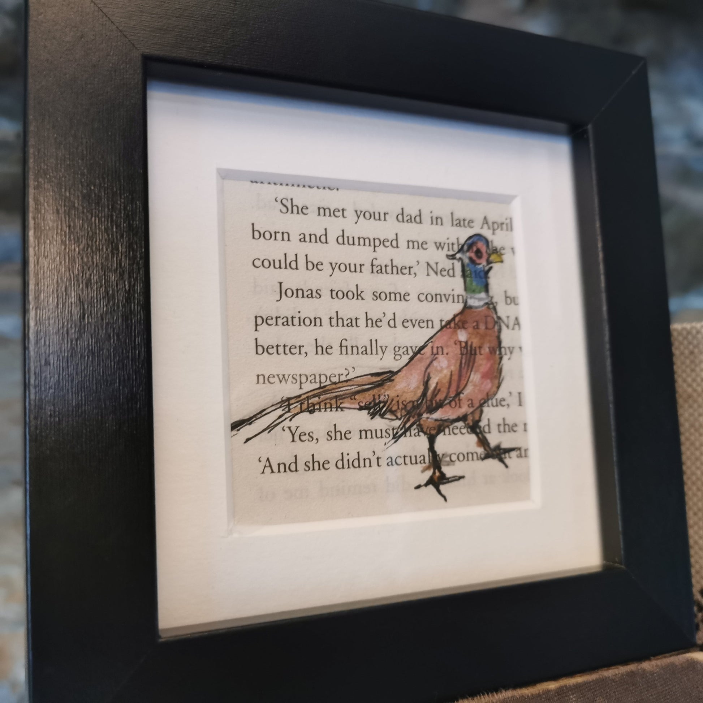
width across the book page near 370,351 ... 6 cm
